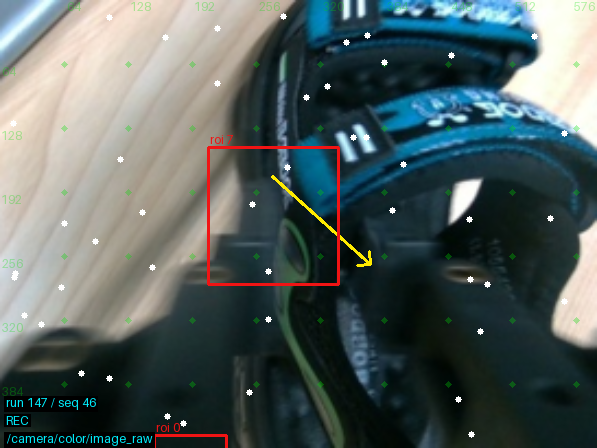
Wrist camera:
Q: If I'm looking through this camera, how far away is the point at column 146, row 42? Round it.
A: It's 16 cm away.
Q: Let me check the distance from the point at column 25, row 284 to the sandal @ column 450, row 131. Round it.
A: ~14 cm
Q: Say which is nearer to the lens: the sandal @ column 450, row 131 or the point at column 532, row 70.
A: The sandal @ column 450, row 131 sits closer.
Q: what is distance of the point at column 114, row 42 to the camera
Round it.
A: The point at column 114, row 42 sits about 15 cm away.
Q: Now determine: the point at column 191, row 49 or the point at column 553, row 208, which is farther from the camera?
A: That would be the point at column 191, row 49.
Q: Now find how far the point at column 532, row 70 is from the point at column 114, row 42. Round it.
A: Somewhere around 18 cm.
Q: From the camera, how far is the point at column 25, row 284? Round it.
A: That's 13 cm.
